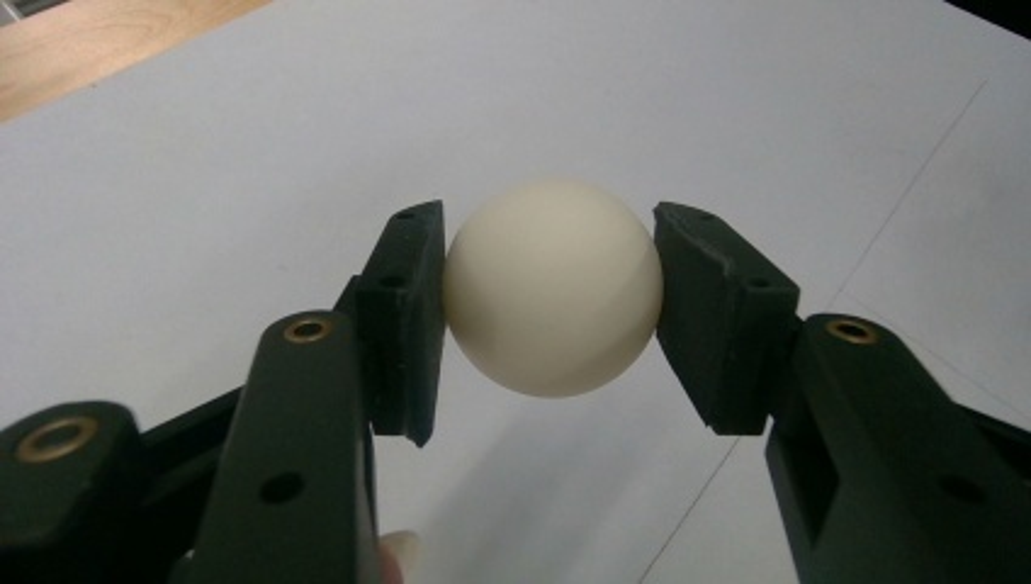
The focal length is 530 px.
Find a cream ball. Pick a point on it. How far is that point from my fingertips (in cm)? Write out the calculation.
Where the fingertips would meet: pixel (538, 269), depth ≈ 10.8 cm
Cream ball: pixel (553, 288), depth ≈ 9.1 cm
Forward = object depth - fingertip depth = 9.1 - 10.8 = -1.7 cm
Right of the fingertips ≈ 0.2 cm
Down from the fingertips ≈ 0.4 cm
Straight-line distance = sqrt(forward^2 + right^2 + down^2) = sqrt((-1.7)^2 + 0.2^2 + 0.4^2) = 1.8 cm
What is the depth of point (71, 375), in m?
0.171
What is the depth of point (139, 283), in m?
0.189
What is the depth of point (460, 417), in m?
0.175
